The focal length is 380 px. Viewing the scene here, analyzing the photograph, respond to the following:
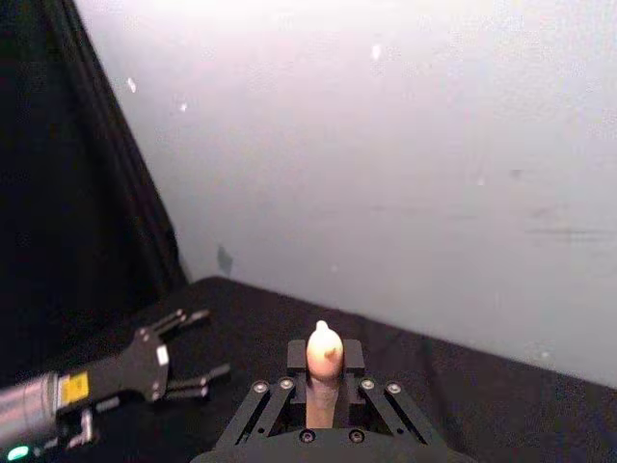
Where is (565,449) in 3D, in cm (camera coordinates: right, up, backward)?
(22.0, -18.4, -32.0)

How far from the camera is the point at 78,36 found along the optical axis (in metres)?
0.836

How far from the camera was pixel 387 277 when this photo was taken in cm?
52.2

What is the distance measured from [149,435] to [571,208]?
1.690 ft

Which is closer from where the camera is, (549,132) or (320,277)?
(549,132)

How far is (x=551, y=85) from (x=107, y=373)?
46.3 centimetres

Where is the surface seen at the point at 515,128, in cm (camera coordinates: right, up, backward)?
(18.8, 9.3, -34.0)

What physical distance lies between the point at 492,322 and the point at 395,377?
0.422 feet

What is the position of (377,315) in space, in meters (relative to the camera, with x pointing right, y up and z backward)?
(0.106, -0.126, -0.567)

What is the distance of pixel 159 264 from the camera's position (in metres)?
0.963

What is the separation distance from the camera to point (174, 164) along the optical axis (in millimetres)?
817

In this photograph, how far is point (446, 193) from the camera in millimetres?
412

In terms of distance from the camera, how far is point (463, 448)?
1.113 feet

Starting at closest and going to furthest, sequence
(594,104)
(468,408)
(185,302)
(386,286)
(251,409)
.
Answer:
(251,409)
(594,104)
(468,408)
(386,286)
(185,302)

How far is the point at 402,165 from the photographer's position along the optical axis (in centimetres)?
43.6

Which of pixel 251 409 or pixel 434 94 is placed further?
pixel 434 94

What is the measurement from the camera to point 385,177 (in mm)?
458

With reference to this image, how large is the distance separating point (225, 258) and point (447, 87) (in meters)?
0.598

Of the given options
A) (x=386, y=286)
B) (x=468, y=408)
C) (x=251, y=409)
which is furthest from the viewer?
(x=386, y=286)

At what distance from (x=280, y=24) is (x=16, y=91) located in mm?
647

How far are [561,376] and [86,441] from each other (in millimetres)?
454

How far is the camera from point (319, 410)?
157mm

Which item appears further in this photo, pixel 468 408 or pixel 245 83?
pixel 245 83
